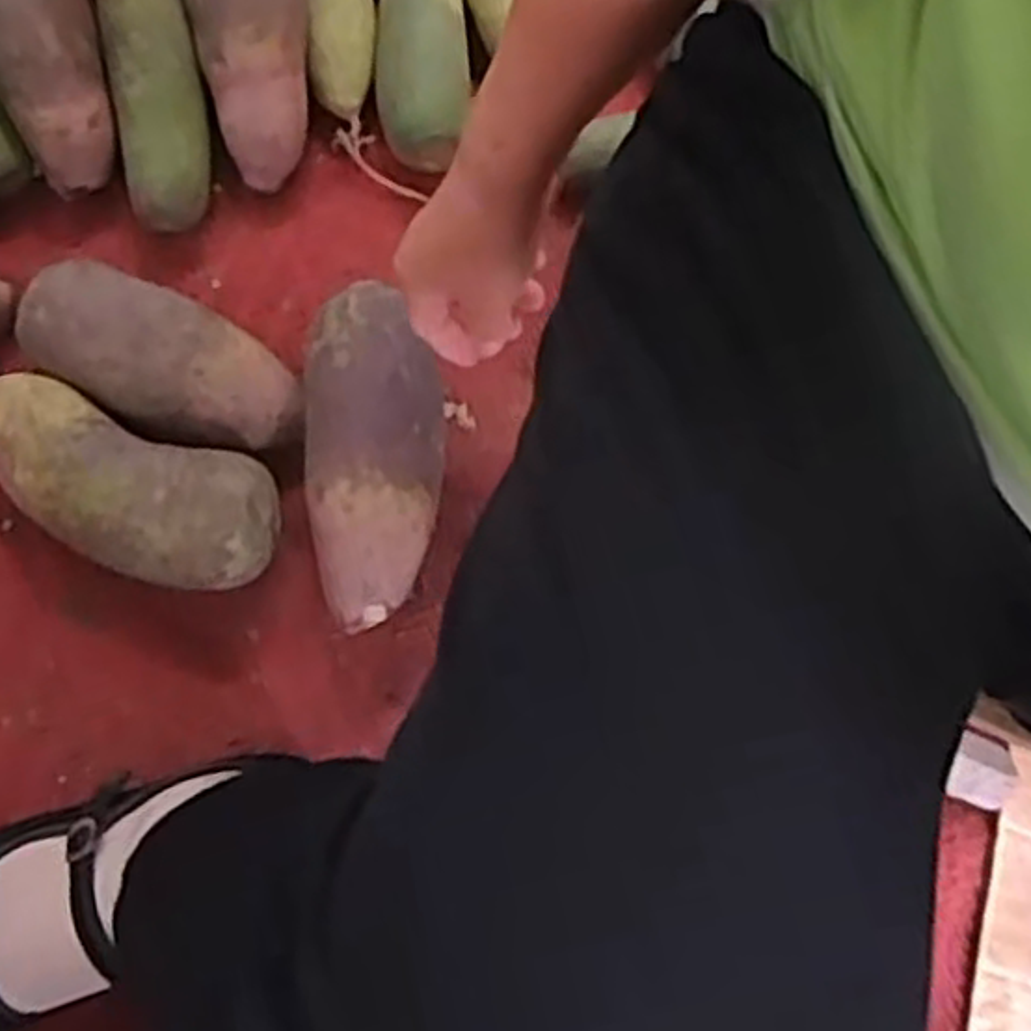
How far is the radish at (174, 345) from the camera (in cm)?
65.6
